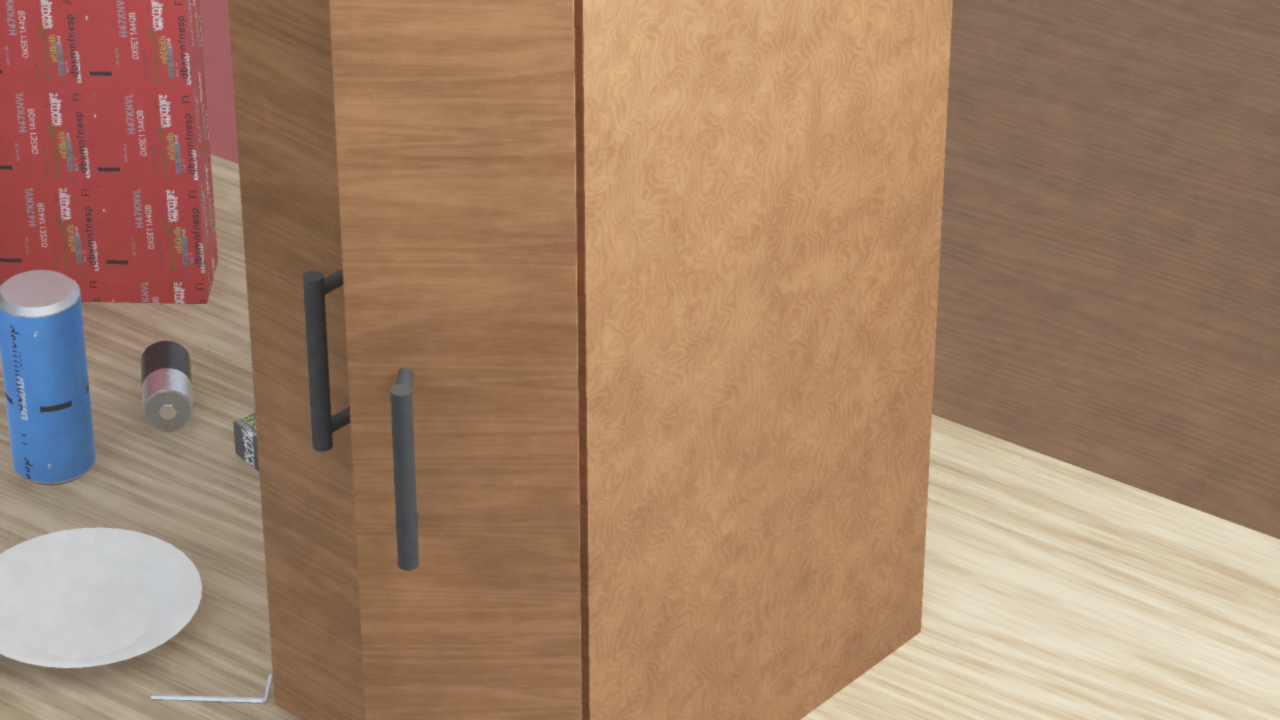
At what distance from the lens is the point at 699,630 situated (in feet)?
6.82

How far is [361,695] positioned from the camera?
214.1cm

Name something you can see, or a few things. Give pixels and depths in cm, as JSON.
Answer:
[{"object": "plate", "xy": [93, 597], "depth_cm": 229.4}, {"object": "hex key", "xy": [219, 699], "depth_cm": 221.2}]

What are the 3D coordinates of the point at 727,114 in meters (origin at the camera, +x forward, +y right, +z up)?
(1.917, 0.045, 0.125)

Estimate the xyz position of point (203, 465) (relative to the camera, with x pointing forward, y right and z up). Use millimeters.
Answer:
(2422, -282, -68)

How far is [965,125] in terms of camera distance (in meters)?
4.55

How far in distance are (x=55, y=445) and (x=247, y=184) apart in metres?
0.43

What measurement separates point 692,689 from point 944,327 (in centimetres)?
210.5

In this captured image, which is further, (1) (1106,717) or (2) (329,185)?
(1) (1106,717)

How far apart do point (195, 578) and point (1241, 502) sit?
1.83m

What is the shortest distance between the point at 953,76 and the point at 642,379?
2.76 m

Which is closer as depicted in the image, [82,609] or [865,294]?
[865,294]

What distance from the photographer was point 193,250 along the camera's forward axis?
2.56 meters

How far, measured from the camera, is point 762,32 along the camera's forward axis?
6.281ft

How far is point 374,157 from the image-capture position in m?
1.83

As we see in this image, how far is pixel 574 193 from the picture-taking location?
1.84m

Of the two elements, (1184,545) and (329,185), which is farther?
(1184,545)

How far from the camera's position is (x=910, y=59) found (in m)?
2.03
